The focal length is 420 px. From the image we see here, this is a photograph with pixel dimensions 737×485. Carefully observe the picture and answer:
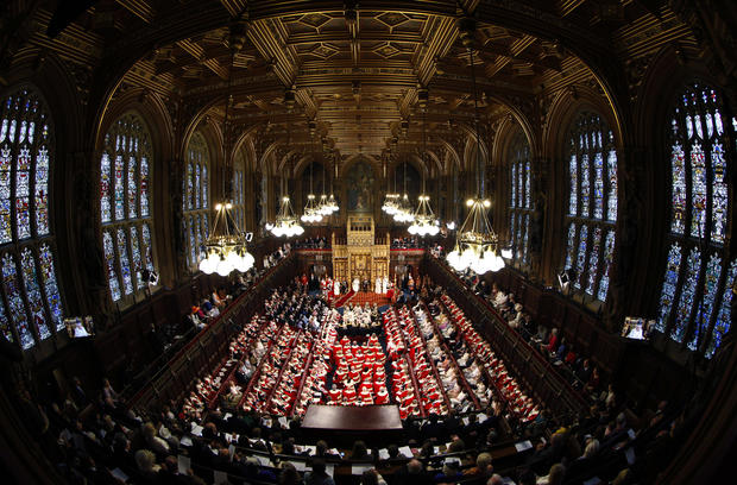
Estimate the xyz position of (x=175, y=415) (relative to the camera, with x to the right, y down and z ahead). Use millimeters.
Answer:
(-4353, 3898, 9438)

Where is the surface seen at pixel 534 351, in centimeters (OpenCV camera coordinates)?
(449, 294, 1133)

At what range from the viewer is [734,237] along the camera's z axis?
6.19 m

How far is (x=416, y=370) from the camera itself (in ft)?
46.8

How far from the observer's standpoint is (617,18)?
25.5 ft

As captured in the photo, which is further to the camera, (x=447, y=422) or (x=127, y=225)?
(x=127, y=225)

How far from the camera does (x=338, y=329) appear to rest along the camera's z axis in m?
19.7

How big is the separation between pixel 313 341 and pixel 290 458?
9695mm

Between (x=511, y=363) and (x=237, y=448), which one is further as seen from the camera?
(x=511, y=363)

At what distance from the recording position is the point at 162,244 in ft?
45.7

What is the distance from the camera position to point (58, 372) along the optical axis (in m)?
8.68

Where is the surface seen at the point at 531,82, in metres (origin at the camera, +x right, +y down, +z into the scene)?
(4.97, -4.86, 12.73)

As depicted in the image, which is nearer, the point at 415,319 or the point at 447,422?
the point at 447,422

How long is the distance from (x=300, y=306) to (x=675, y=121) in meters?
17.3

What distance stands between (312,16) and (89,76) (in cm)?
519

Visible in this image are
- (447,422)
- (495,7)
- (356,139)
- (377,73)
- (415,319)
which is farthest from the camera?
(356,139)

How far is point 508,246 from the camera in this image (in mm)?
17453

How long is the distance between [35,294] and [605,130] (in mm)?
14538

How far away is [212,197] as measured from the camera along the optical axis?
711 inches

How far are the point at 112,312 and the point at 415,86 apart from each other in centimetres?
991

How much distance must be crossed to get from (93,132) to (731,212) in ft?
40.3

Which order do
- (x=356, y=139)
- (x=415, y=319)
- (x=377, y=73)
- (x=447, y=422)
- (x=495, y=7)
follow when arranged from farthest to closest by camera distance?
(x=356, y=139) → (x=415, y=319) → (x=377, y=73) → (x=447, y=422) → (x=495, y=7)

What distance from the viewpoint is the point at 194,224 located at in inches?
658
